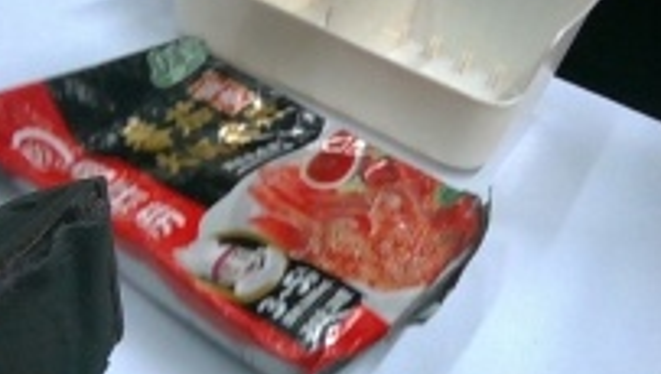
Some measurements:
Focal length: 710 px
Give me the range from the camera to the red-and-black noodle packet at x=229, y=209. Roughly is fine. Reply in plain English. I'd say 284 millimeters.
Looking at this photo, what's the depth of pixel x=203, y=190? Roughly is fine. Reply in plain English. 297 millimeters, roughly.
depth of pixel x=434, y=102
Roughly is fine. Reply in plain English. It's about 365 millimeters away.
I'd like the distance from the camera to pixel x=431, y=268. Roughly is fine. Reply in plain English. Somewhere near 271 millimeters.
